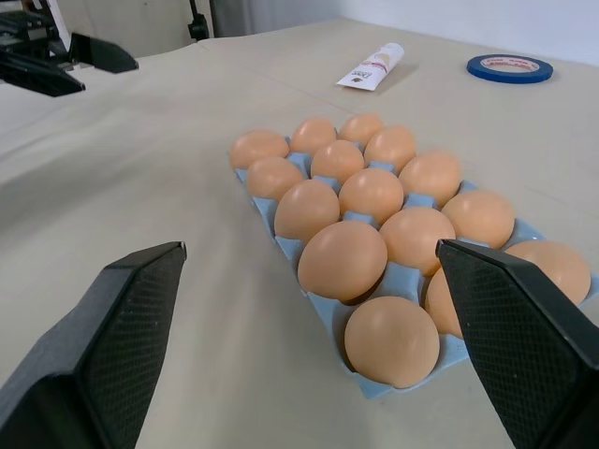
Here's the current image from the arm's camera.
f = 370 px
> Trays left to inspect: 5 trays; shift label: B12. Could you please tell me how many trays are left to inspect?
There are 5 trays left to inspect.
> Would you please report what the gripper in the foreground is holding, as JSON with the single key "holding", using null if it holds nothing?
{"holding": null}
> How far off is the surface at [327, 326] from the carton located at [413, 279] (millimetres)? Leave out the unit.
53
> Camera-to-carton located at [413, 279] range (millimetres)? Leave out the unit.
191
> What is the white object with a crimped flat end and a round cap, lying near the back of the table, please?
A squeeze tube
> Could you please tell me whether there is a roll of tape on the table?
Yes, there is.
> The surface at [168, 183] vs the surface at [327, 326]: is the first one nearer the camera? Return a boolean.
False
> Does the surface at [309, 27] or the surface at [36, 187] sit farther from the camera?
surface at [309, 27]
